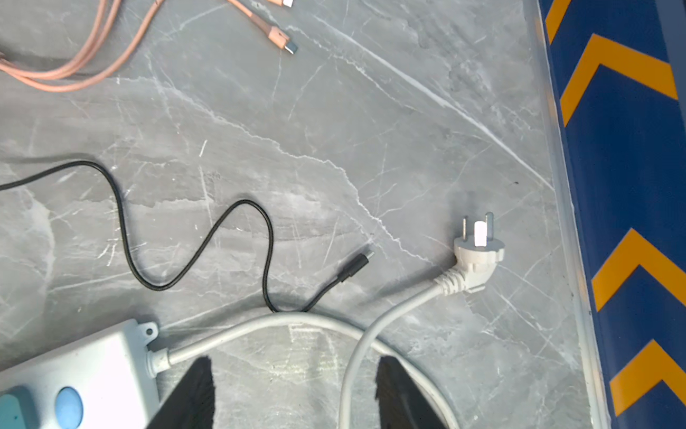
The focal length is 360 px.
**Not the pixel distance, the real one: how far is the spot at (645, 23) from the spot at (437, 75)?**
175 millimeters

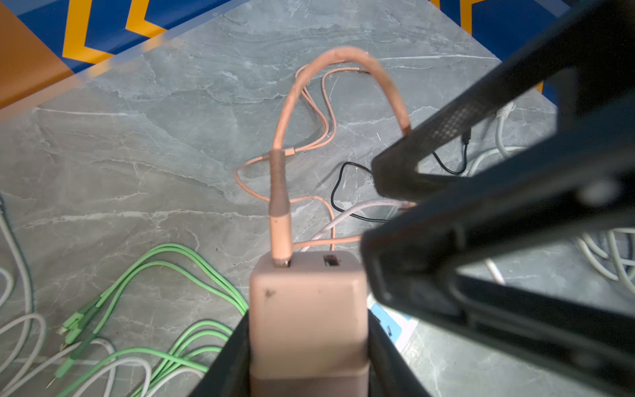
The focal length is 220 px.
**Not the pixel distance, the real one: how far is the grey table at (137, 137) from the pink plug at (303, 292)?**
299 millimeters

